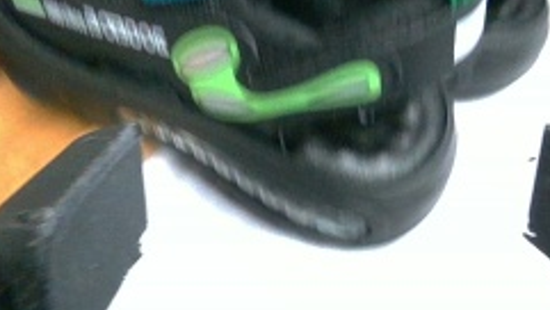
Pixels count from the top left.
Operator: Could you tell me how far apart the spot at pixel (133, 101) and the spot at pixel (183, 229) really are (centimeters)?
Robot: 4.6
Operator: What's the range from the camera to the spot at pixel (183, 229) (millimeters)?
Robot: 169
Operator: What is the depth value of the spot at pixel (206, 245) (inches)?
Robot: 6.6
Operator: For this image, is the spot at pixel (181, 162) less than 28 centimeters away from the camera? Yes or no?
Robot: yes
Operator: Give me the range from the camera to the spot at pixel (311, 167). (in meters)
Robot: 0.147
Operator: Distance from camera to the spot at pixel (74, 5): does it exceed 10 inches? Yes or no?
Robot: no
